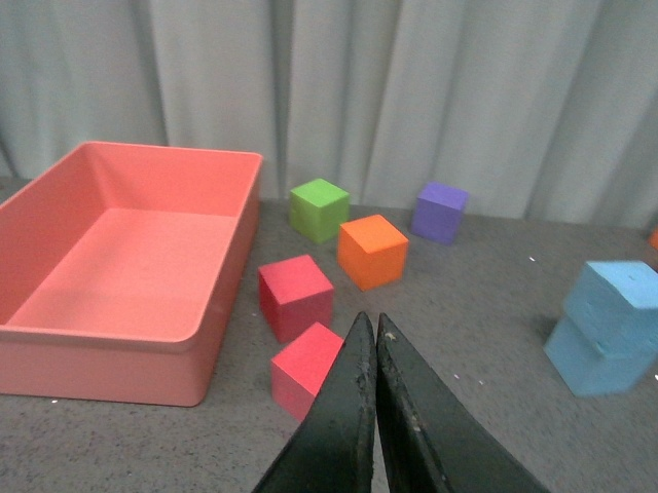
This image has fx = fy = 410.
1. Which one's further back, the purple cube at [442, 202] or the blue block at [590, 372]?
Options: the purple cube | the blue block
the purple cube
2. Tell me how wide the purple cube at [442, 202] is.
Options: 63 millimetres | 32 millimetres | 45 millimetres | 22 millimetres
63 millimetres
